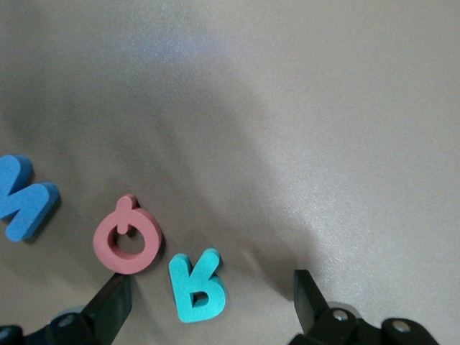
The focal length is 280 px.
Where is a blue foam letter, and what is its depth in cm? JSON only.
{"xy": [187, 282], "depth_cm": 13.9}
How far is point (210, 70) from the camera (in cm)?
14.2
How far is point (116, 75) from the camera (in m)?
0.142
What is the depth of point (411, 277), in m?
0.149
